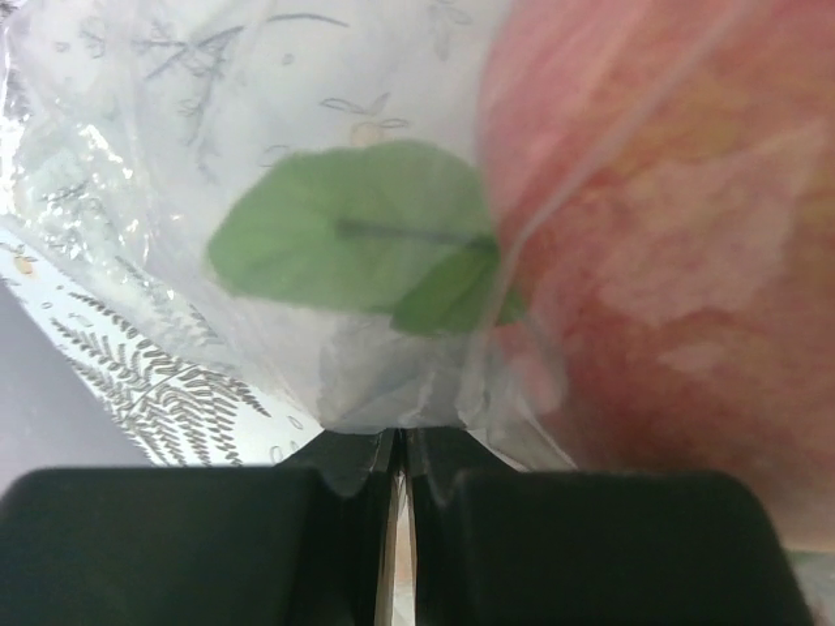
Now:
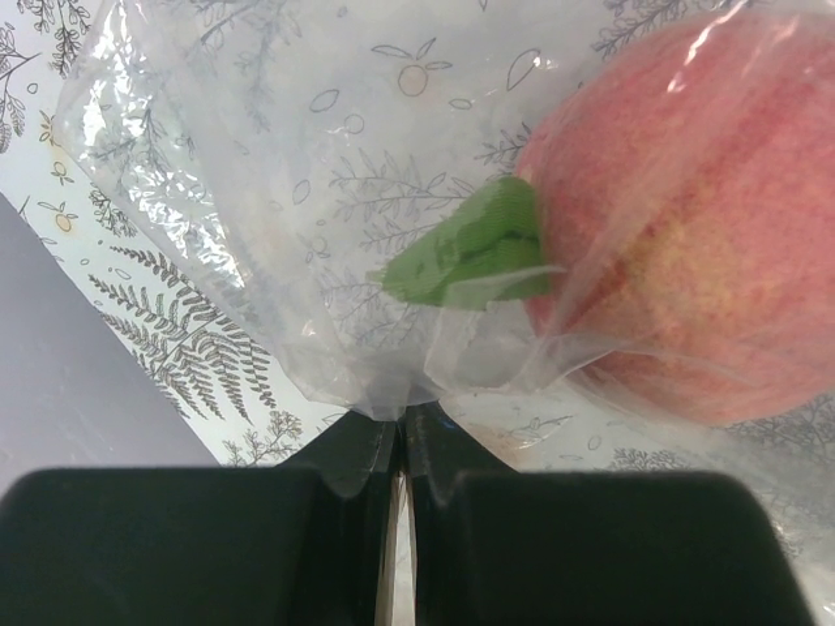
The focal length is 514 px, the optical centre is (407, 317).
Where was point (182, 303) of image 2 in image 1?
[143, 355]
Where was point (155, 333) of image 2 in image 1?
[120, 382]
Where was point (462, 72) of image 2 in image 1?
[422, 132]
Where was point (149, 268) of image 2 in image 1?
[108, 317]
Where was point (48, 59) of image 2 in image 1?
out of view
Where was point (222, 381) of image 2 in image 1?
[188, 436]
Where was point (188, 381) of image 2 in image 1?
[155, 432]
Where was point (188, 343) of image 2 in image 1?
[152, 395]
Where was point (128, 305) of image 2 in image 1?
[92, 352]
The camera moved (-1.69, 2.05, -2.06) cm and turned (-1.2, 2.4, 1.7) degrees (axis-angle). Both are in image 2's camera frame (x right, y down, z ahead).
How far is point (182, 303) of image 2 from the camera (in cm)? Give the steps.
Match in image 1: (143, 355)
Lens distortion: small
Without the rotation = (143, 355) rotated by (1.2, -2.4, -1.7) degrees = (117, 353)
Parallax in x = 117 - 182 = -65 px
Pixels from centre = 117 - 407 = -290 px
Depth = (focal length · move right - pixels from centre · move ahead) / parallax = (514 · (-1.69) - (-290) · (-2.06)) / (-65) = (-868.66 - 597.4) / (-65) = -1466.06 / (-65) = 22.6 cm
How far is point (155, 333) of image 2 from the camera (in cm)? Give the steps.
Match in image 1: (120, 382)
Lens distortion: small
Without the rotation = (120, 382) rotated by (1.2, -2.4, -1.7) degrees = (94, 382)
Parallax in x = 94 - 155 = -61 px
Pixels from centre = 94 - 407 = -313 px
Depth = (focal length · move right - pixels from centre · move ahead) / parallax = (514 · (-1.69) - (-313) · (-2.06)) / (-61) = (-868.66 - 644.78) / (-61) = -1513.44 / (-61) = 24.8 cm
